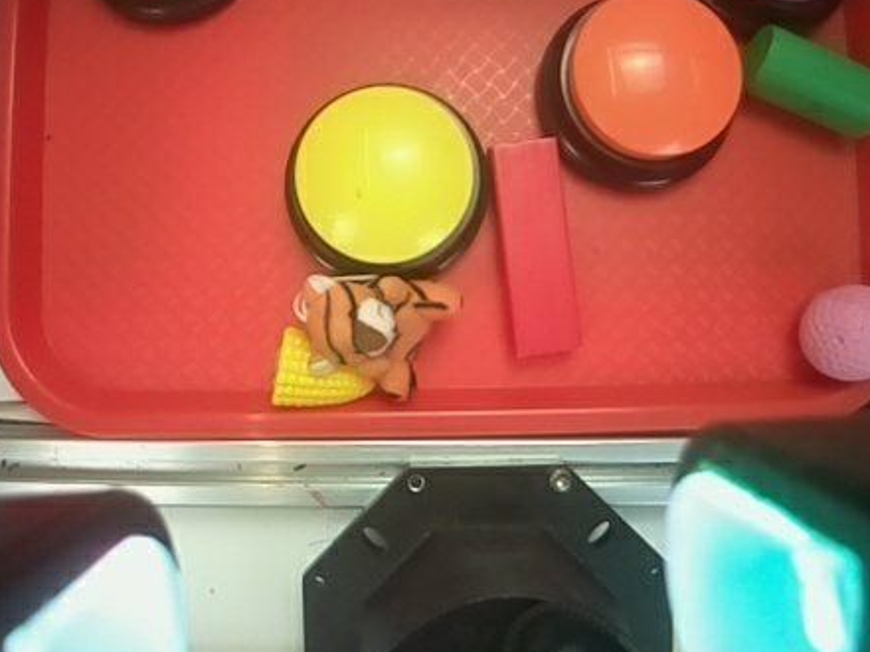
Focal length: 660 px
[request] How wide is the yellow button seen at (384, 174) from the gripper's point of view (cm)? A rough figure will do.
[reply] Around 8 cm across.
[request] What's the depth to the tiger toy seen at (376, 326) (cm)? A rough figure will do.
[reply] 25 cm, roughly.
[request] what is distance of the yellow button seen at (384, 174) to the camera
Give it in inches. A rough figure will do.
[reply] Close to 10 in.
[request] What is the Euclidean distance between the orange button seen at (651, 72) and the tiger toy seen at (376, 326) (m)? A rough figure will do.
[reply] That's roughly 0.15 m.
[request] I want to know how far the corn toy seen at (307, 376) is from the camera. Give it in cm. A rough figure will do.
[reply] 26 cm or so.
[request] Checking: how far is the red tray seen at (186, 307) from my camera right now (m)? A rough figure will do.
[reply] 0.28 m.
